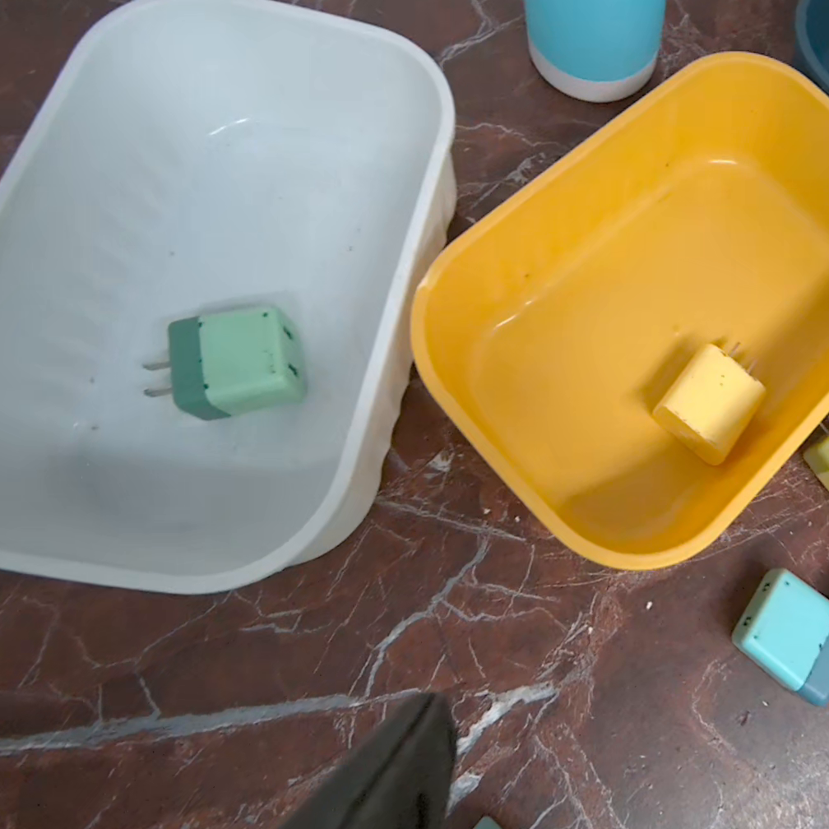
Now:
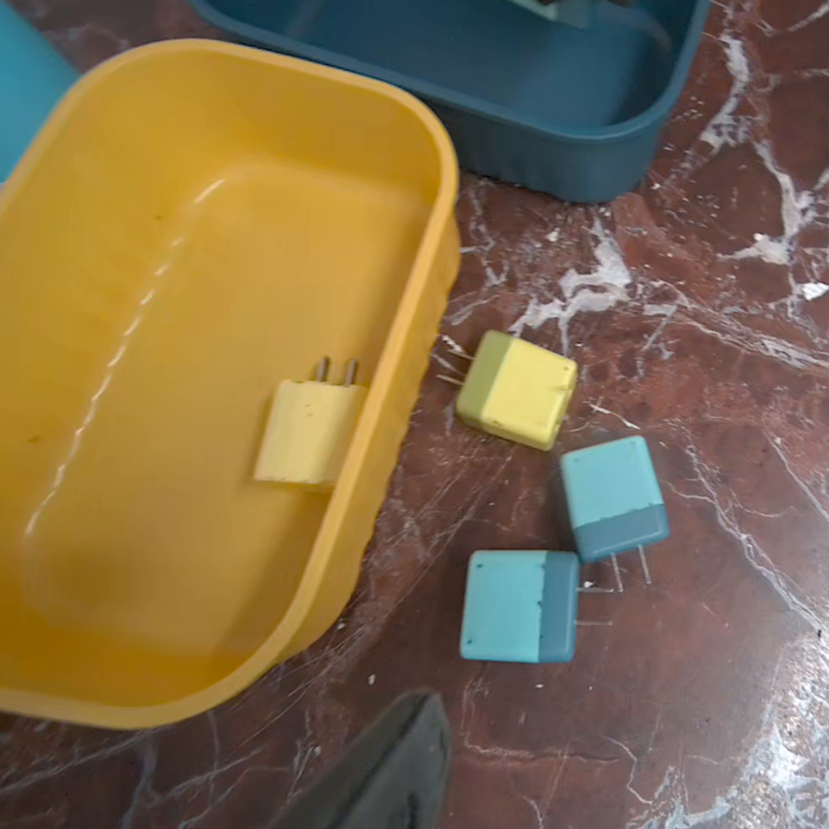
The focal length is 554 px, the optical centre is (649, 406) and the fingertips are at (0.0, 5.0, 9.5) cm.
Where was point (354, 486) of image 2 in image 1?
[768, 476]
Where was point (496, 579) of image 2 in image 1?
[794, 602]
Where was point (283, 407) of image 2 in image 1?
[704, 365]
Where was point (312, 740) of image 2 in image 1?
[590, 620]
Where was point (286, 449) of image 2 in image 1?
[694, 399]
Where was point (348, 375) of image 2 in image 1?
[752, 369]
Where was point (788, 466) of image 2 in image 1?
out of view
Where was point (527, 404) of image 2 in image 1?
out of view
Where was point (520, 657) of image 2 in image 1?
[785, 676]
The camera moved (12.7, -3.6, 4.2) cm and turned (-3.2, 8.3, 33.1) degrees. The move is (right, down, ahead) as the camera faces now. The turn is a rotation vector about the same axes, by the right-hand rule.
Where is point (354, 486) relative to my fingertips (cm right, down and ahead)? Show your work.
Same point in image 1: (768, 476)
Lens distortion: small
With the camera's turn undone = (768, 476) rotated by (3.2, -8.3, -33.1) degrees = (700, 393)
Parallax in x = 700 - 354 = 346 px
Pixels from centre = 700 - 649 = 51 px
Depth = (focal length × move right - pixels from centre × move ahead) / parallax = (554 × 12.7 - 51 × 4.2) / 346 = (7035.8 - 214.2) / 346 = 6821.6 / 346 = 19.7 cm
Right of the camera = (x - centre x) × depth / focal length = (354 - 649) × 19.7 / 554 = -10.5 cm
Down from the camera = (y - centre y) × depth / focal length = (486 - 406) × 19.7 / 554 = 2.8 cm
Offset = (right, down, depth) - fingertips = (-10.5, 2.8, 19.7) - (0.0, 5.0, 9.5) = (-10.5, -2.2, 10.2) cm
Would closing now pinch that exact spot? no
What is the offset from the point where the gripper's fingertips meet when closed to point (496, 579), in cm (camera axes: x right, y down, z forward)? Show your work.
Same point in image 1: (794, 602)
Lens distortion: small
With the camera's turn undone = (794, 602) rotated by (3.2, -8.3, -33.1) degrees = (784, 480)
Parallax in x = 784 - 496 = 288 px
Pixels from centre = 784 - 649 = 135 px
Depth = (focal length × move right - pixels from centre × move ahead) / parallax = (554 × 12.7 - 135 × 4.2) / 288 = (7035.8 - 567) / 288 = 6468.8 / 288 = 22.5 cm
Right of the camera ≈ -6.2 cm
Down from the camera ≈ 6.6 cm
Offset = (right, down, depth) - fingertips = (-6.2, 6.6, 22.5) - (0.0, 5.0, 9.5) = (-6.2, 1.6, 13.0) cm
Would closing now pinch that exact spot? no
